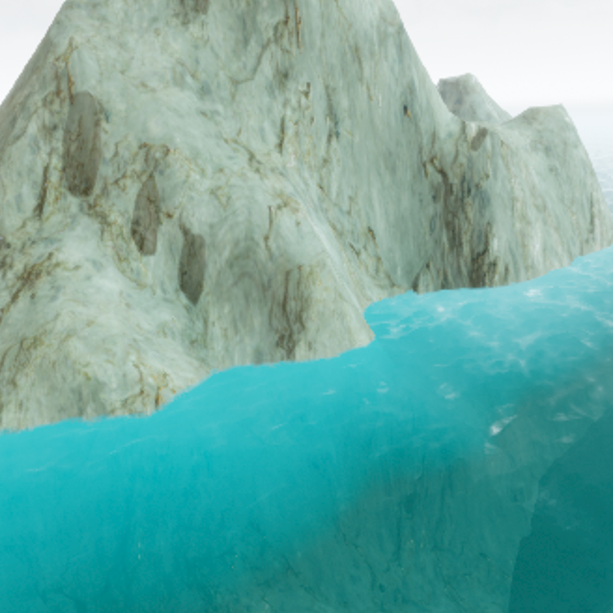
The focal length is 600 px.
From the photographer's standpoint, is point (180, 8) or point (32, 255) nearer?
point (32, 255)

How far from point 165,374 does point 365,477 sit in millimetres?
6885

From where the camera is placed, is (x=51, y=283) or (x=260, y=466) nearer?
(x=260, y=466)

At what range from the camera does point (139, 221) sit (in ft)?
63.3

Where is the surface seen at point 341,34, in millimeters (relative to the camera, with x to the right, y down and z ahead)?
(1450, -9773, 23024)

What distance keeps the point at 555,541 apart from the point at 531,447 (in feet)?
12.1

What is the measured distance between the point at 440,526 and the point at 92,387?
1170 centimetres

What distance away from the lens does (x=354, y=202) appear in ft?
76.1

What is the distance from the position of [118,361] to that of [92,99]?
8880 millimetres

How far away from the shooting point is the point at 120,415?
51.8 ft

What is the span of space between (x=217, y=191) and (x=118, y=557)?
1087cm

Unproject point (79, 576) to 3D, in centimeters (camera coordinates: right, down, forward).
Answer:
(-540, 658, 1476)

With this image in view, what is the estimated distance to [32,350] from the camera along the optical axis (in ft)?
53.9

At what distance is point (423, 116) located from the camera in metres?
24.0

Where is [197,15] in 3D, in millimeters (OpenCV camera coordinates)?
(-3529, -9854, 22586)

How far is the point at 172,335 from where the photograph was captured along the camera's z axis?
18081 mm

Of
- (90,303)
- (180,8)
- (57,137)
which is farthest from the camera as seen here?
(180,8)

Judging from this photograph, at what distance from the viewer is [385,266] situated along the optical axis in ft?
78.0

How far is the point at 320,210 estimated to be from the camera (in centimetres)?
2215

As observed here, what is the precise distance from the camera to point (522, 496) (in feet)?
69.0

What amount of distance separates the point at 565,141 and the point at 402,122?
375 inches

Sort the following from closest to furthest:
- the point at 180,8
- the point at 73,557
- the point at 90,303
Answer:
the point at 73,557 → the point at 90,303 → the point at 180,8

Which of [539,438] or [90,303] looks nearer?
[90,303]
